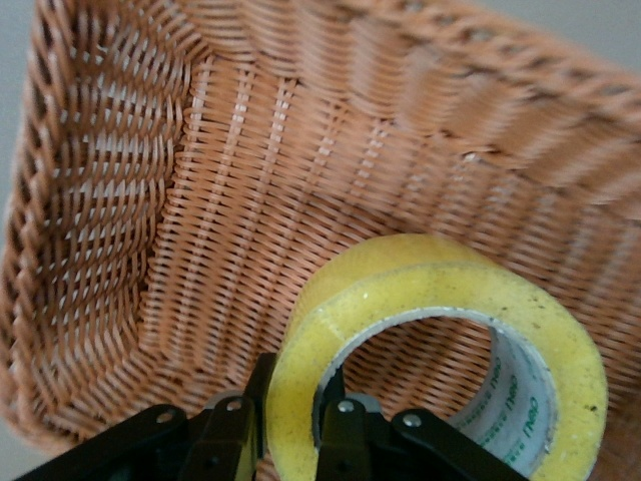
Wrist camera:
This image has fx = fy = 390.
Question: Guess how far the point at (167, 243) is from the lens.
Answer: 8 inches

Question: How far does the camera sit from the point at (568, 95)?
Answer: 5 inches

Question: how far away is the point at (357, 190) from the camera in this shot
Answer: 8 inches

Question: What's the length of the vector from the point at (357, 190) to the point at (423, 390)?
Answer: 5 inches

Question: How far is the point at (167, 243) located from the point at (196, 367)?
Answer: 3 inches

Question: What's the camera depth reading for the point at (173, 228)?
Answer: 8 inches

